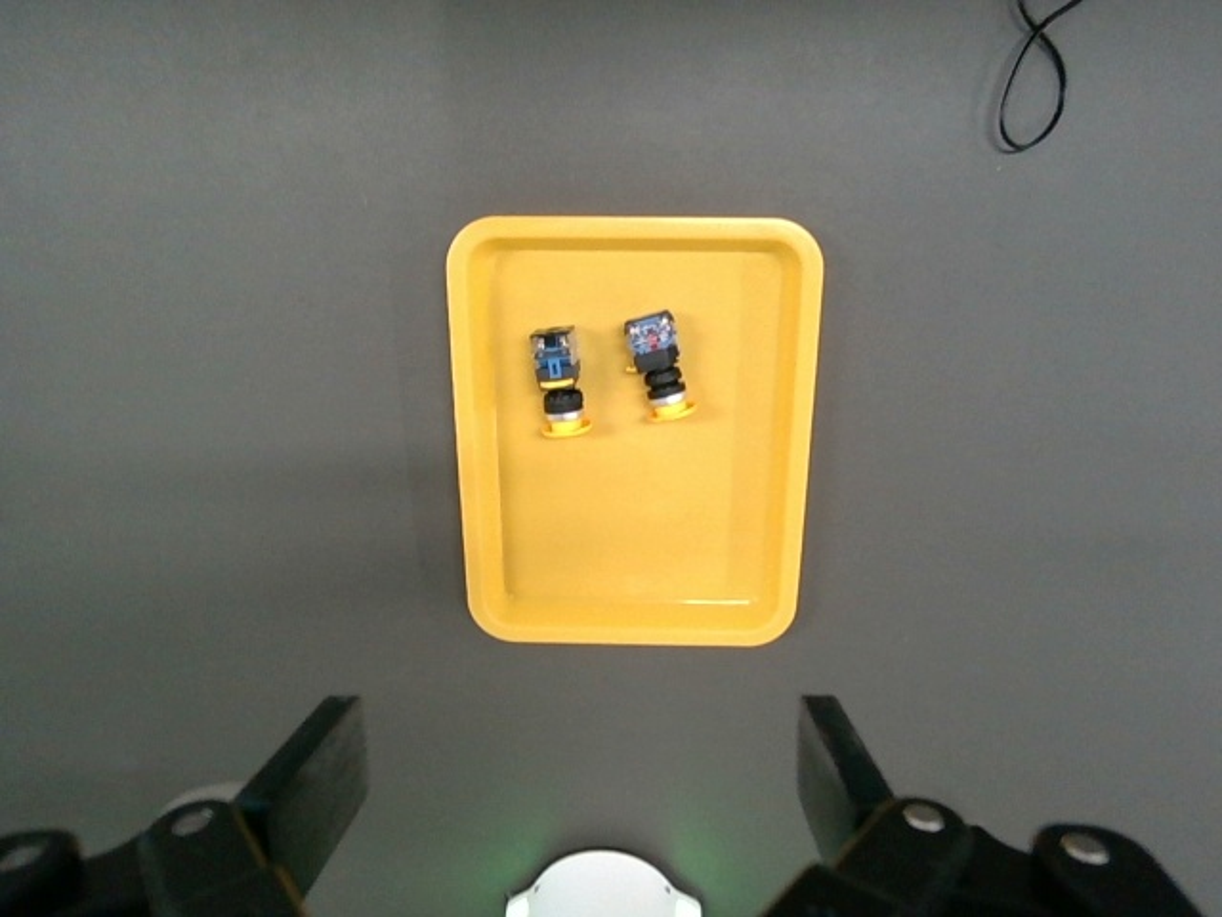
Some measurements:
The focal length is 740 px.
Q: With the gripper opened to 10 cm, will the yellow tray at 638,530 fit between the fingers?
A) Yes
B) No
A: B)
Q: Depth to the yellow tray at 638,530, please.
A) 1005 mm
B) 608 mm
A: B)
